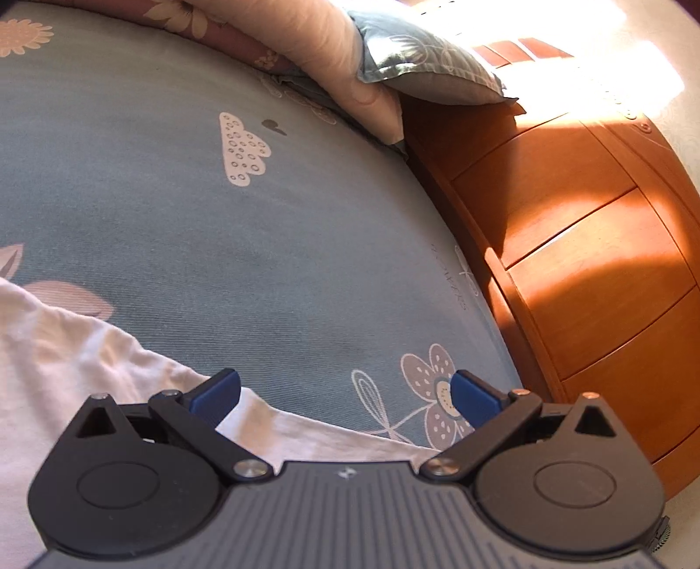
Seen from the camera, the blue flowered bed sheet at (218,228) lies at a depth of 24.1 cm.
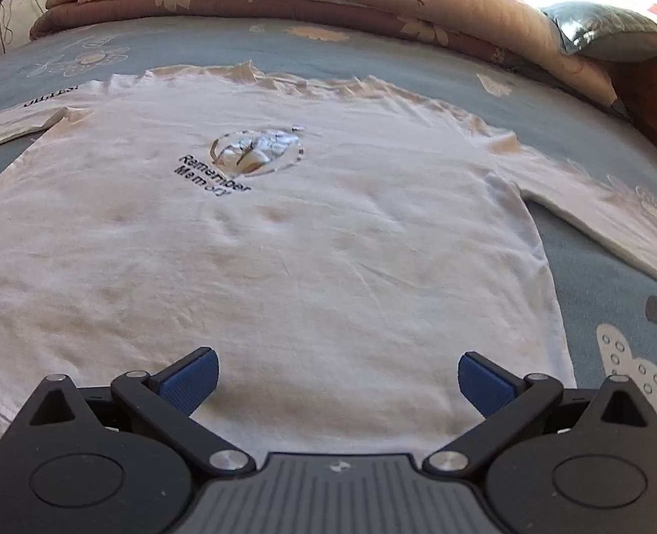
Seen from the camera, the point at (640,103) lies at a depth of 70.1 cm.
